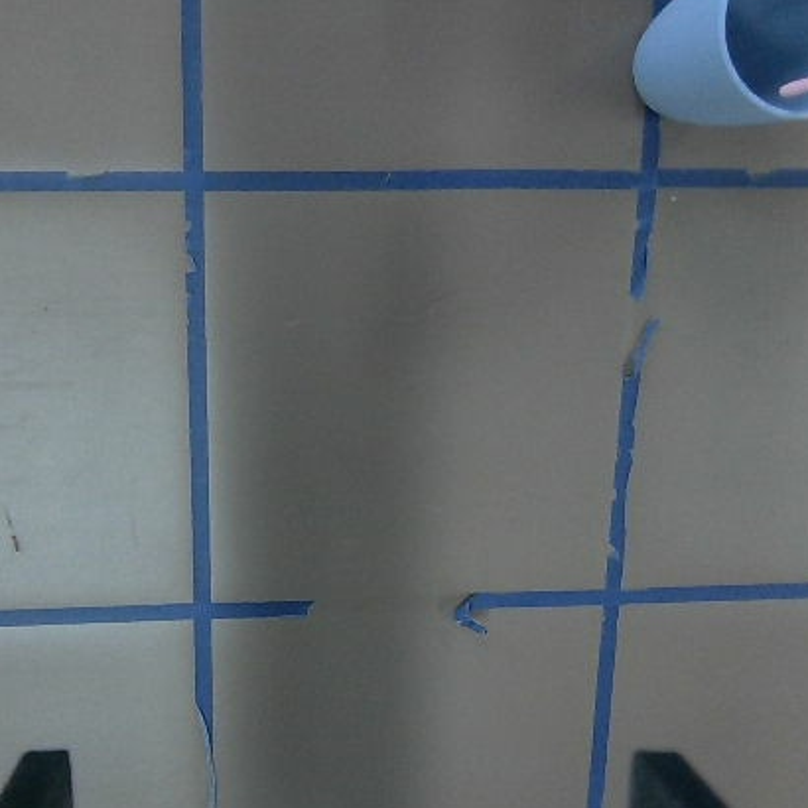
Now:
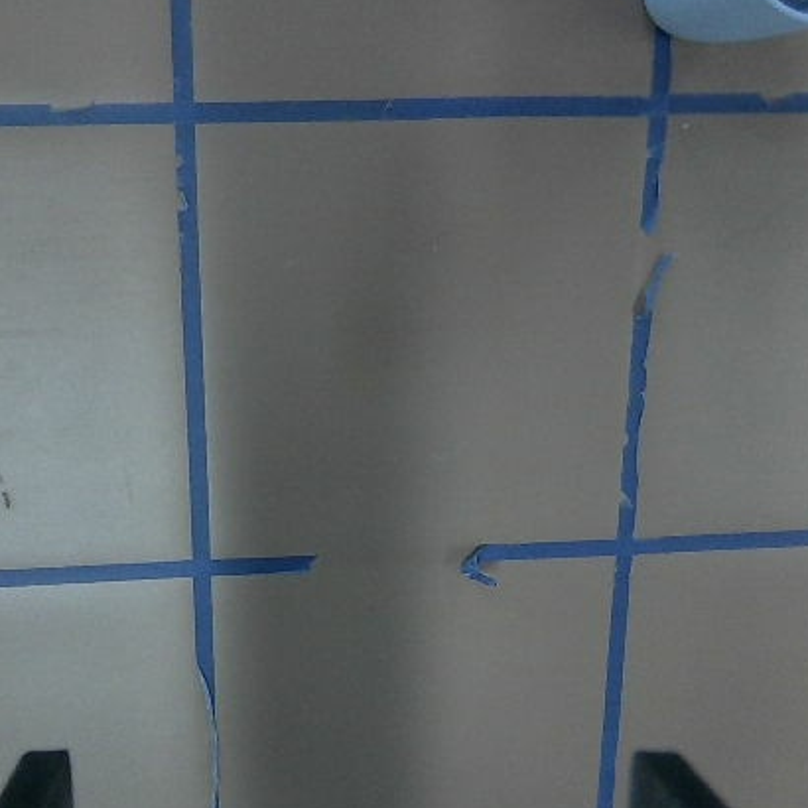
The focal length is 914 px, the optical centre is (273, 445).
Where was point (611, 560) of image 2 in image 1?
[599, 609]
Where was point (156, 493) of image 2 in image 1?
[160, 539]
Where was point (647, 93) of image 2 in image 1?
[637, 168]
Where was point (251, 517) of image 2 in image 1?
[250, 563]
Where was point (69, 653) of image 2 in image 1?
[73, 691]
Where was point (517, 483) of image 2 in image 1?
[508, 535]
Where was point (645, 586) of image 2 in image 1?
[632, 635]
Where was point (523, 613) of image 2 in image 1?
[512, 660]
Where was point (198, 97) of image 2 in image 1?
[206, 166]
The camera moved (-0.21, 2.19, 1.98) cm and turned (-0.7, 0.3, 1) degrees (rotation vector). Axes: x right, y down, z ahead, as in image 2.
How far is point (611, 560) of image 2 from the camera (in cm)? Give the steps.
Match in image 1: (599, 609)
Lens distortion: small
Without the rotation = (599, 609) rotated by (0.7, -0.3, -1) degrees = (596, 592)
Shift in y = 592 - 560 = 32 px
Pixels from centre = 592 - 445 = 147 px
Depth = (focal length * move down - pixels from centre * move ahead) / shift = (914 * 2.19 - 147 * 1.98) / 32 = (2001.66 - 291.06) / 32 = 1710.6 / 32 = 53.5 cm
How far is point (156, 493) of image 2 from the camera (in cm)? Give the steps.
Match in image 1: (160, 539)
Lens distortion: small
Without the rotation = (160, 539) rotated by (0.7, -0.3, -1) degrees = (157, 530)
Shift in y = 530 - 493 = 37 px
Pixels from centre = 530 - 445 = 85 px
Depth = (focal length * move down - pixels from centre * move ahead) / shift = (914 * 2.19 - 85 * 1.98) / 37 = (2001.66 - 168.3) / 37 = 1833.36 / 37 = 49.6 cm
